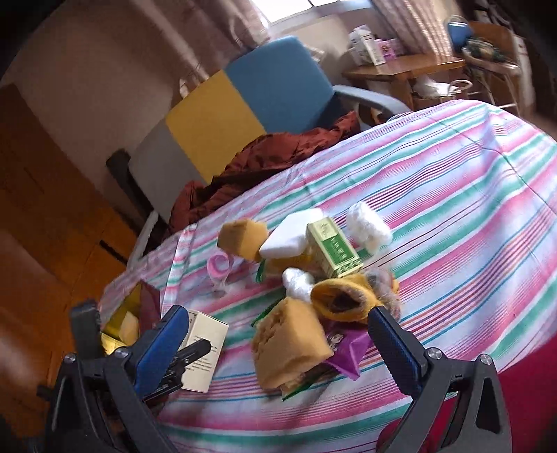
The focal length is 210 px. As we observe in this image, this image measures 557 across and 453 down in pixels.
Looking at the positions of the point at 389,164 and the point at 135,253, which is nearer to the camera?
the point at 389,164

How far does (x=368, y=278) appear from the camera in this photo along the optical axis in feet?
0.523

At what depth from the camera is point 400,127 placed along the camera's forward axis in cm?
35.4

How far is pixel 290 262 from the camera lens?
268 mm

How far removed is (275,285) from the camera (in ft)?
0.937

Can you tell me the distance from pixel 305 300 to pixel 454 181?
27.0cm

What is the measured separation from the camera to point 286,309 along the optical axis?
0.174m

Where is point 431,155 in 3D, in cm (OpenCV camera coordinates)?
(25.7, -14.8, 26.7)

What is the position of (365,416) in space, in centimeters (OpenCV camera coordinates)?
(7.7, 14.9, 13.0)

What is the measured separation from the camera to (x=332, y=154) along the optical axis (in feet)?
1.332

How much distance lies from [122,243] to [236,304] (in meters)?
1.418

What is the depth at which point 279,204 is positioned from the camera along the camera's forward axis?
39.5 cm

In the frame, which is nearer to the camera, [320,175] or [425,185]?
[425,185]

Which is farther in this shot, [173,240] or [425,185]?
[173,240]

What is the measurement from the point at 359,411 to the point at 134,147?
1.582 m

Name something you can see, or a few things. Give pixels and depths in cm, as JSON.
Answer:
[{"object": "brown sponge", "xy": [289, 348], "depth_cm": 14.5}, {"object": "chair", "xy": [244, 115], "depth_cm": 82.6}]

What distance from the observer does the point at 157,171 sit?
3.196 ft

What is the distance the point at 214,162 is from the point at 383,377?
1.030 metres
